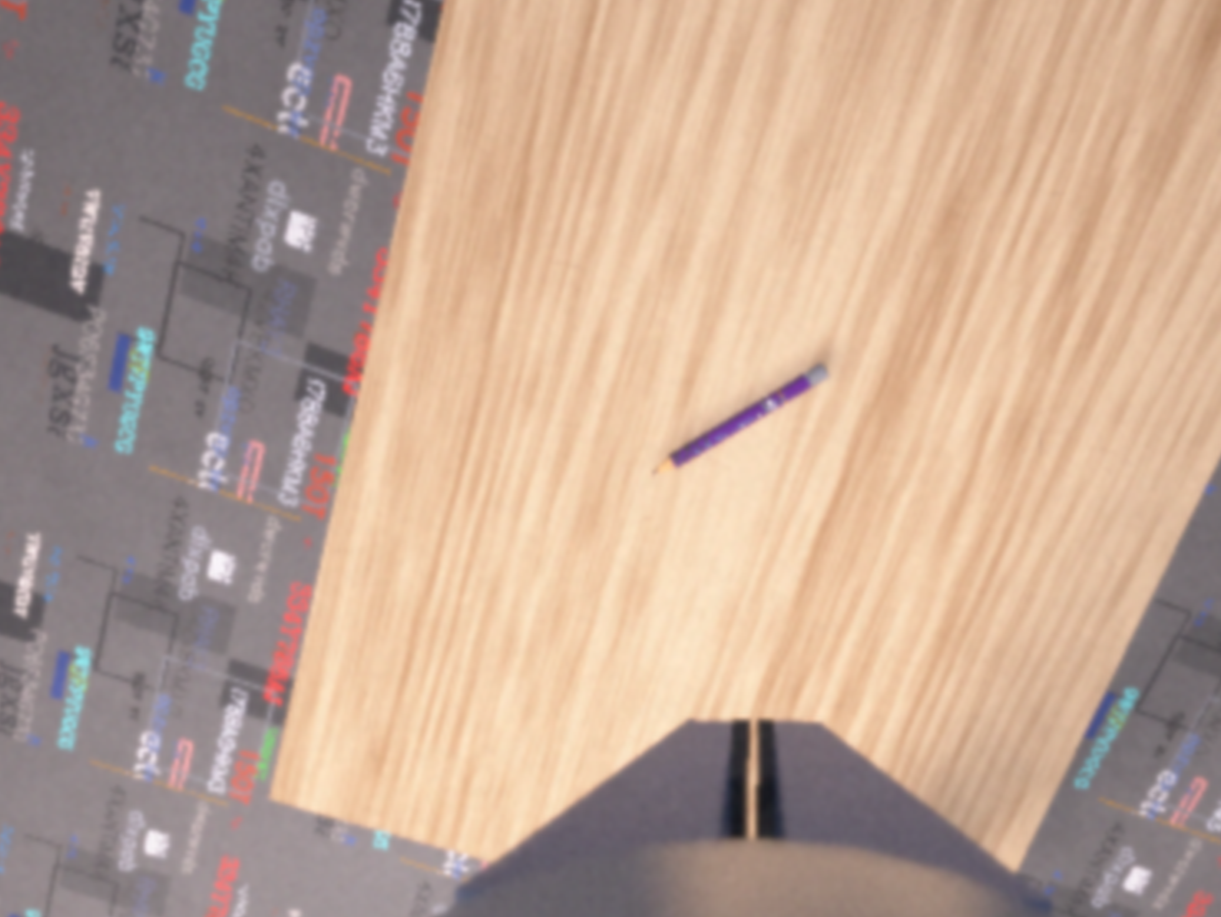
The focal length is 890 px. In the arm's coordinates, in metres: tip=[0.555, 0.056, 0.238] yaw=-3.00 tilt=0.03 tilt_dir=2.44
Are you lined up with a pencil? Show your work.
Pencil: at (742, 418)
Spot straight below the gripper: (745, 417)
Gap right in the picture ≈ -0.001 m
Gap up in the picture ≈ -0.001 m
Picture right, in the arm's axes = (cos(yaw), sin(yaw)) = (cos(-3.00), sin(-3.00)) = (-0.990, -0.141)
Picture up, in the arm's axes = (-sin(yaw), cos(yaw)) = (0.141, -0.990)
Move = gap right × picture right + gap up × picture up = -0.001 × (-0.990, -0.141) + (-0.001) × (0.141, -0.990) = (0.001, 0.001) m
New position = tip + move = (0.555, 0.056) + (0.001, 0.001) = (0.556, 0.057) m
Distance to move = √(0.001² + 0.001²) = 0.001 m
Lined up (within 0.02 m)? 0.001 < 0.02, so yes
